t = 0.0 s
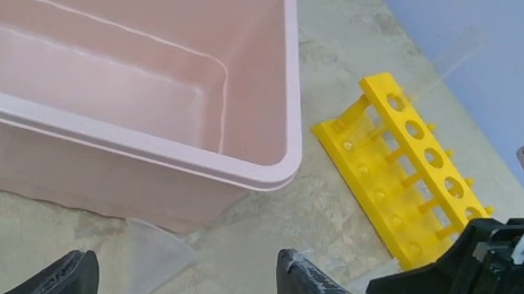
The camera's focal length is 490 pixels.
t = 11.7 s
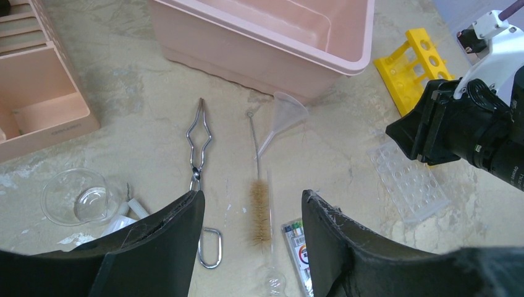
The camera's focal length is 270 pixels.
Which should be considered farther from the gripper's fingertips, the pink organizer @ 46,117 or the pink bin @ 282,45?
pink organizer
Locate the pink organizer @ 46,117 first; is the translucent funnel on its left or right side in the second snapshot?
right
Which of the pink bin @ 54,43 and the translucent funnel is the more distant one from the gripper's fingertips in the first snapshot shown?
pink bin
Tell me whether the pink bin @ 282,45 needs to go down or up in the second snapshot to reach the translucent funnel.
down
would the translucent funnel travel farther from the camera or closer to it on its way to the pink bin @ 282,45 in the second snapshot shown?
closer
